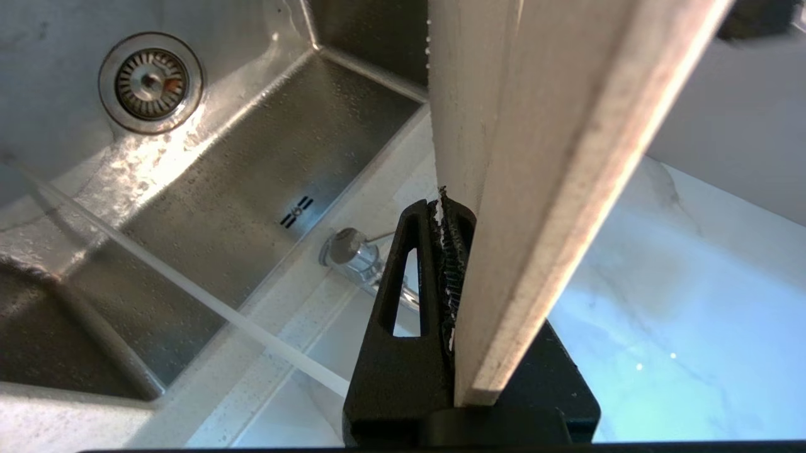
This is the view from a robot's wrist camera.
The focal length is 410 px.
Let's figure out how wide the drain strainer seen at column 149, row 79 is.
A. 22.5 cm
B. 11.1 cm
B. 11.1 cm
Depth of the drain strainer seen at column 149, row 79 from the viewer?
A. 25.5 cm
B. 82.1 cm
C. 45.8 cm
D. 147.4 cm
C. 45.8 cm
